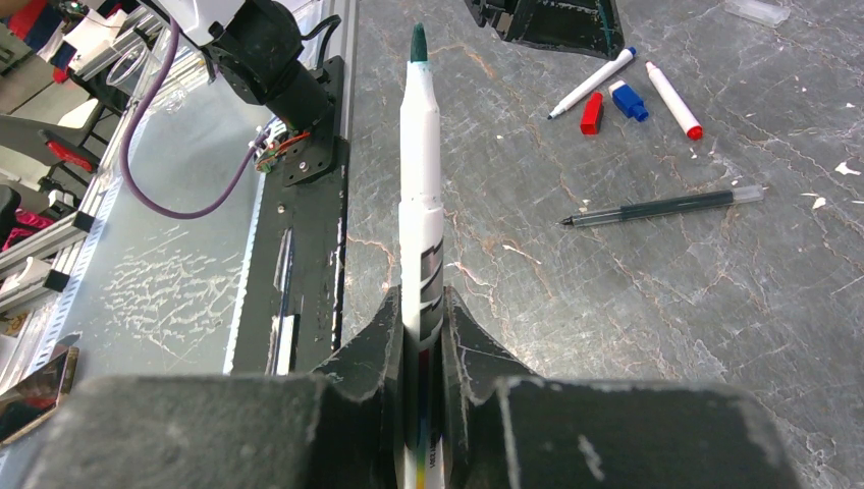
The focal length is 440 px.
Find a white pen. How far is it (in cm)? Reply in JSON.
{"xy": [421, 209], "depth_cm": 9.4}
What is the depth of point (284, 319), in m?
0.40
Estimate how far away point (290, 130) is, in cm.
52.0
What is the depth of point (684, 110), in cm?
30.2
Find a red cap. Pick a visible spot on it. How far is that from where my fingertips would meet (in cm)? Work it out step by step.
Where the fingertips would meet: at (425, 295), depth ≈ 15.0 cm
Red cap: at (592, 116), depth ≈ 33.2 cm
Ahead = object depth - fingertip depth = 33.2 - 15.0 = 18.2 cm
Right of the fingertips ≈ 12.5 cm
Down from the fingertips ≈ -11.5 cm
Distance = sqrt(ahead^2 + right^2 + down^2) = sqrt(18.2^2 + 12.5^2 + (-11.5)^2) = 24.9 cm
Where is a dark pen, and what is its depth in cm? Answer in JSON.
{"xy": [748, 194], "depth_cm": 25.8}
